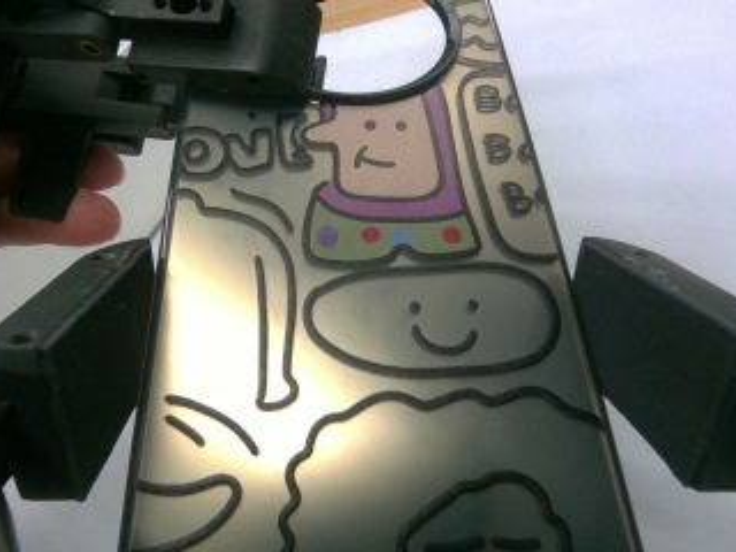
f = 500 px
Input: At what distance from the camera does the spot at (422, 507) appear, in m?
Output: 0.079 m
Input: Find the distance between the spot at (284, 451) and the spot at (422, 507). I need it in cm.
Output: 2.3 cm
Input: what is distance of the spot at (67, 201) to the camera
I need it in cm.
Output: 13.1 cm
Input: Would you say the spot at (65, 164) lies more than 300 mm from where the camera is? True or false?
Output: false
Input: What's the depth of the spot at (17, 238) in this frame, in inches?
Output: 5.4 in
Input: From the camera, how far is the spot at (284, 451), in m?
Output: 0.082 m
